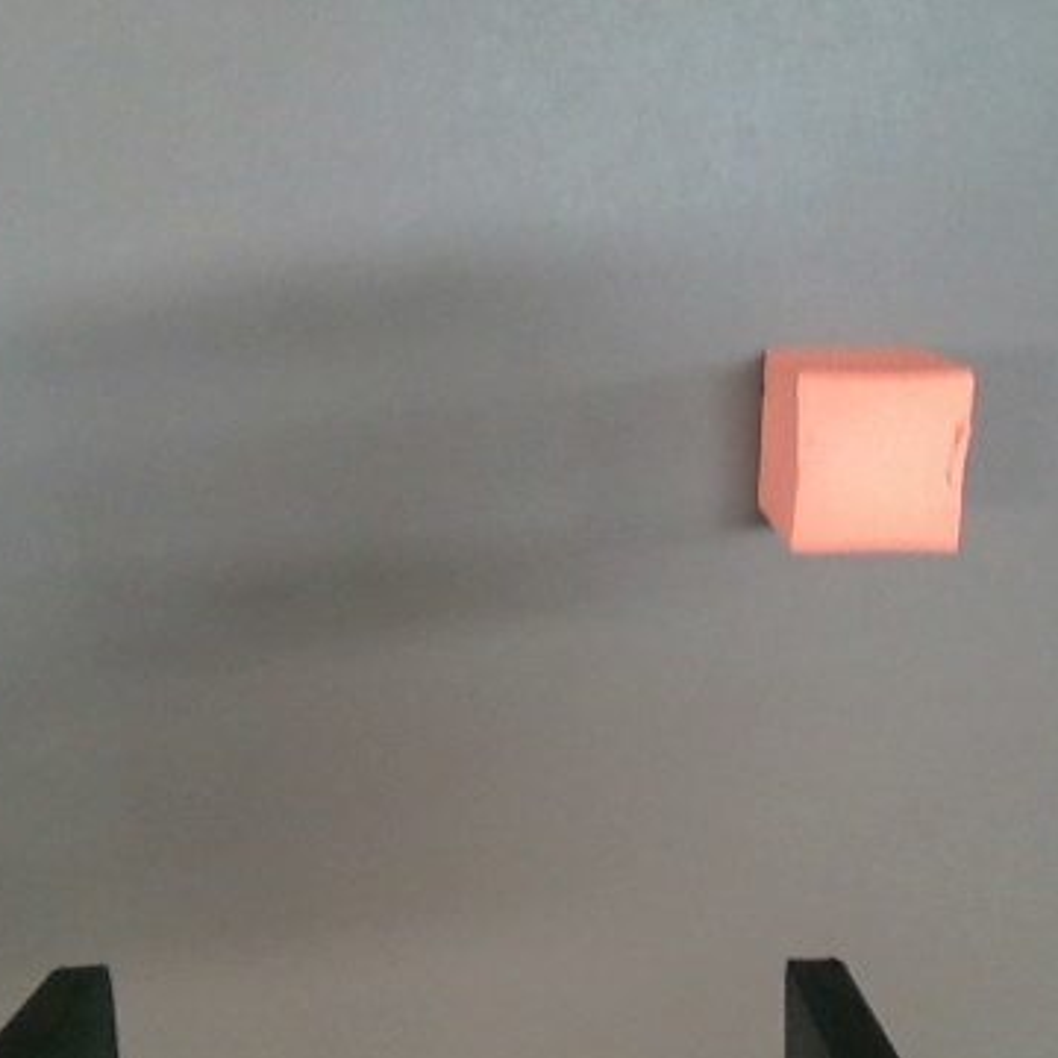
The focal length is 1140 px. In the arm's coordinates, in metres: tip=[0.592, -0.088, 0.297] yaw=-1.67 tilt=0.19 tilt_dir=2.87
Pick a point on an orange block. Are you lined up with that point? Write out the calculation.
Orange block: at (862, 421)
Spot straight below the gripper: (516, 489)
Error right in the image ~ 0.122 m
Error up in the image ~ 0.035 m
Image right, in the arm's axes = (cos(yaw), sin(yaw)) = (cos(-1.67), sin(-1.67)) = (-0.099, -0.995)
Image up, in the arm's axes = (-sin(yaw), cos(yaw)) = (0.995, -0.099)
Move = error right * image right + error up * image up = 0.122 * (-0.099, -0.995) + 0.035 * (0.995, -0.099) = (0.023, -0.125) m
Goal = tip + move = (0.592, -0.088) + (0.023, -0.125) = (0.615, -0.213) m
Distance to move = sqrt(0.023**2 + (-0.125)**2) = 0.127 m
Lined up (within 0.02 m)? 0.127 >= 0.02, so no
